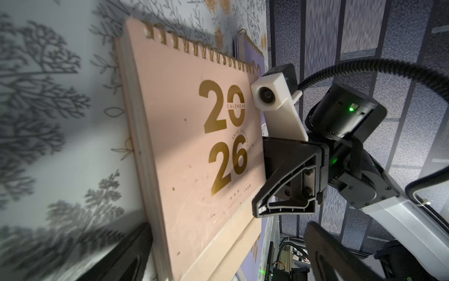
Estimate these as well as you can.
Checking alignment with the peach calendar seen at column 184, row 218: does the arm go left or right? Left
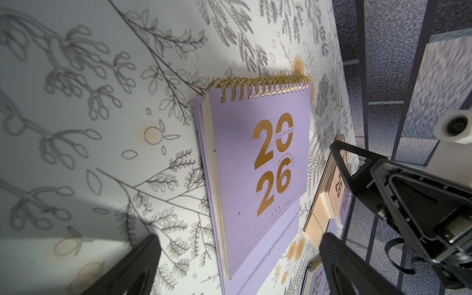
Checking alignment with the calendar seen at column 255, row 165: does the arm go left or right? Right
